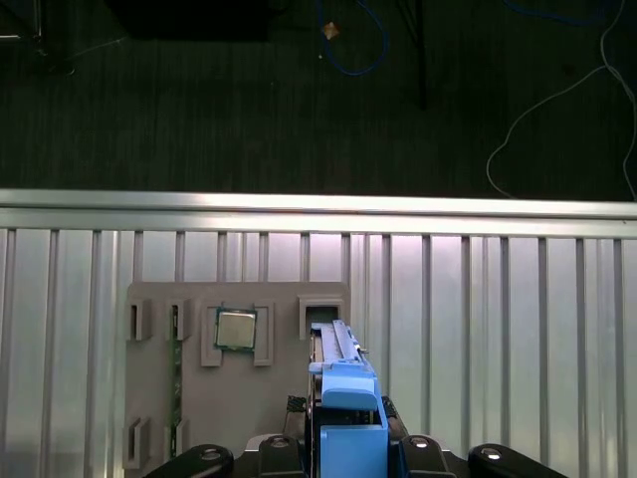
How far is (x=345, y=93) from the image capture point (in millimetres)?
1233

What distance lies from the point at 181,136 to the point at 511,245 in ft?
3.50

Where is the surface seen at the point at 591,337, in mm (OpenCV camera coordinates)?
(275, 94, 393)

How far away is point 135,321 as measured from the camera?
0.35 m

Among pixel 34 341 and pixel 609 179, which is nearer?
pixel 34 341

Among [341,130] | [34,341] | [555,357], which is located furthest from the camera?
[341,130]

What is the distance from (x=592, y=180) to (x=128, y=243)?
1.42 meters

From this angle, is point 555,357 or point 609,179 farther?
point 609,179

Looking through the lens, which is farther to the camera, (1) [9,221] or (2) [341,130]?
(2) [341,130]

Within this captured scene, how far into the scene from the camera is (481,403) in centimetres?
38.3

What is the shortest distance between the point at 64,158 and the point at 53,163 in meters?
0.04

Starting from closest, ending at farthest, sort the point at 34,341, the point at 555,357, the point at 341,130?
the point at 34,341, the point at 555,357, the point at 341,130

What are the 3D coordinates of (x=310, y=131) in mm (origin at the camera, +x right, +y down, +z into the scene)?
(-27, -346, 1222)

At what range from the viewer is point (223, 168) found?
1.20m

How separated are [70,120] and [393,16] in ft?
3.48

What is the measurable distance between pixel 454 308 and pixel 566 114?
4.004ft

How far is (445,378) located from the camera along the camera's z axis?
383 mm

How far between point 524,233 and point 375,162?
871 millimetres

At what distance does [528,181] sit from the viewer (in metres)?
1.26

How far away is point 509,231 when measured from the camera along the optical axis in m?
0.39

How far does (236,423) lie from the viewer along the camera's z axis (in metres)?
0.36

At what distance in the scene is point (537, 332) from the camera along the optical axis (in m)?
0.39

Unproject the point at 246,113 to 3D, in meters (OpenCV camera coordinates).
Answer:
(-0.224, -0.403, 1.214)
